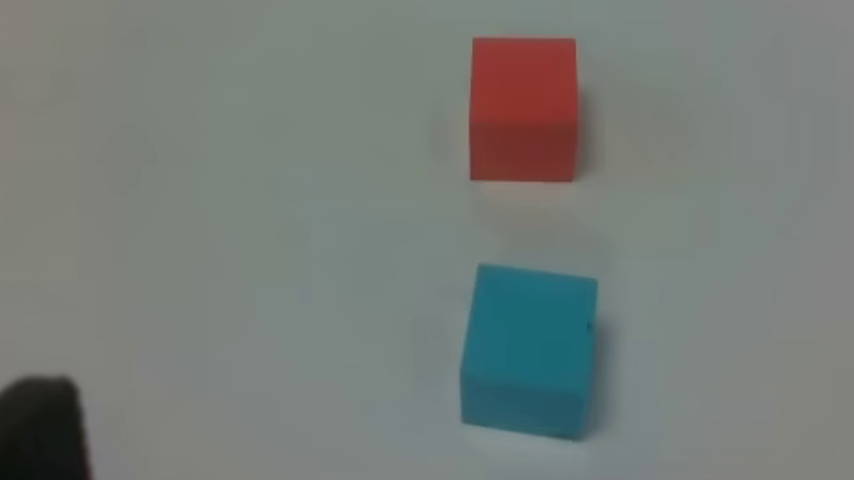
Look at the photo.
Locate a red cube and estimate the distance from the camera (centimeters).
=> x=522, y=108, 39.4 cm
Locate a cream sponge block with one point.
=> This photo doesn't show any cream sponge block.
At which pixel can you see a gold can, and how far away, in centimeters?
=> I can't spot any gold can.
how far forward along the approach axis is the blue cube relative to the finger tips
(in centimeters) Answer in a sentence.
=> Counting only the direction the gripper points, the blue cube is ahead of the jaw tips by 18.9 cm.
